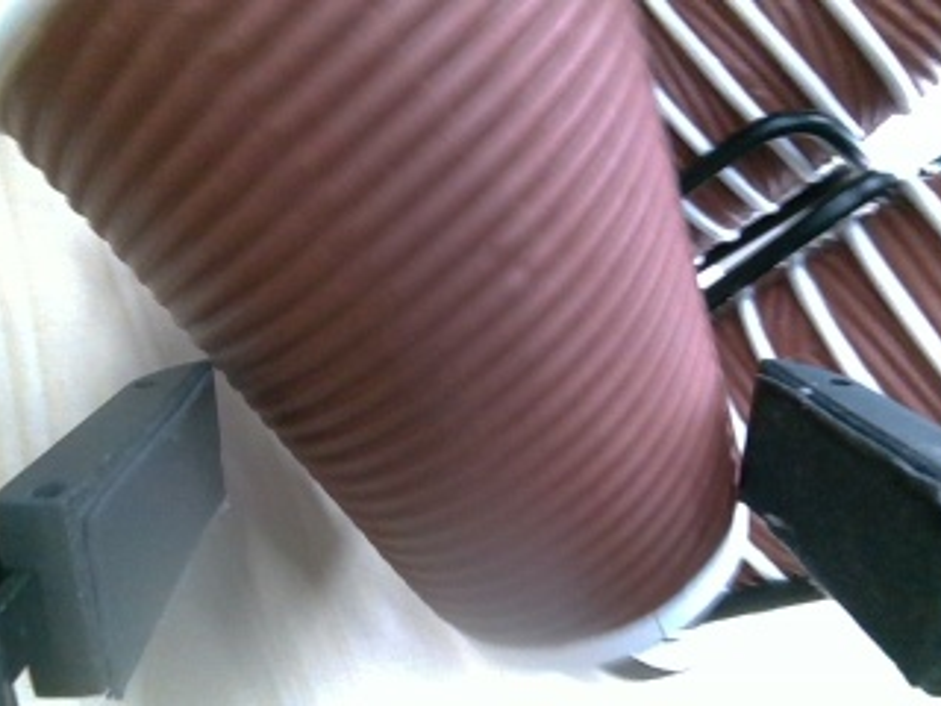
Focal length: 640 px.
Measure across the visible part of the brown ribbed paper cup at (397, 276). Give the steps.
True span: about 6.8 cm
Edge pixels: (253, 408), (640, 55)
Span in the image = sqrt((640 - 253)^2 + (408 - 55)^2) = 524 px
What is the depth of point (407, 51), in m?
0.062
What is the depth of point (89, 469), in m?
0.065
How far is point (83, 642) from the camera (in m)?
0.061
